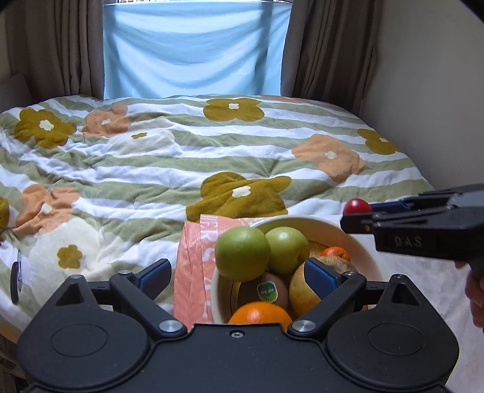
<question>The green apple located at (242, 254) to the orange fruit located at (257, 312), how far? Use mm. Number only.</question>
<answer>53</answer>
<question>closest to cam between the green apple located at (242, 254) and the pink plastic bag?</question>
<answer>green apple</answer>
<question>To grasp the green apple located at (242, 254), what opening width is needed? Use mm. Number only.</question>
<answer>49</answer>
